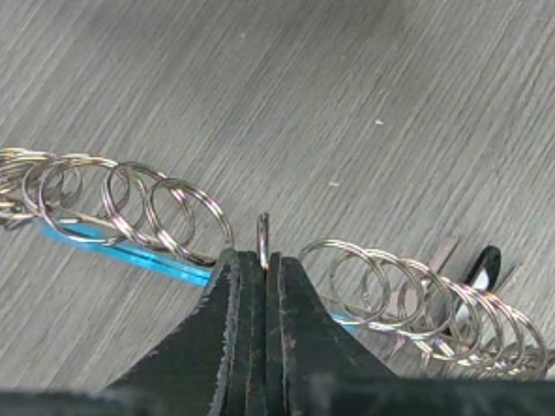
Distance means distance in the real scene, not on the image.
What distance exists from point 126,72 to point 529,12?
0.189 metres

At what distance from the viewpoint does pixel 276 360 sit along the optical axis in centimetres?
9.0

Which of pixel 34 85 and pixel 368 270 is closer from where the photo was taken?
pixel 368 270

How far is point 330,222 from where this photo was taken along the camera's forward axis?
32.2 cm

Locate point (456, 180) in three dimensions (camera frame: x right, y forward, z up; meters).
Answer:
(0.077, 0.318, 0.012)

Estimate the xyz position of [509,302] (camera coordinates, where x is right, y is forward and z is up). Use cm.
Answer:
(9.5, 30.4, -3.9)

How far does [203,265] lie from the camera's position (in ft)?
1.048

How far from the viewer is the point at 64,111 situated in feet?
1.152

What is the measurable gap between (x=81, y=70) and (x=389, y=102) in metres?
0.148

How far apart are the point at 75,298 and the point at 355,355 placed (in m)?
0.261

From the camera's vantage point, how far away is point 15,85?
1.175 ft

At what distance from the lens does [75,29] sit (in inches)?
14.17

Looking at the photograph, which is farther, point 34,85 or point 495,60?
point 34,85

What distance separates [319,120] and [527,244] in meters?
0.104

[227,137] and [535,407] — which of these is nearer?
[535,407]

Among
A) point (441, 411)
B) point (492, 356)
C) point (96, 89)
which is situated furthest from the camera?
point (96, 89)

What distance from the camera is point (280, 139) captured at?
33.3cm

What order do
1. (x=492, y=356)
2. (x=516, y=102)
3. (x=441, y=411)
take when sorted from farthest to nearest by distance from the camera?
(x=516, y=102), (x=492, y=356), (x=441, y=411)

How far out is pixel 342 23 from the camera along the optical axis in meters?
0.340

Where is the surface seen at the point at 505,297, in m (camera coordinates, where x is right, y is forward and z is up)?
(0.094, 0.305, -0.037)

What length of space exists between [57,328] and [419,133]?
0.182m

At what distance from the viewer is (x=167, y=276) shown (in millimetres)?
328
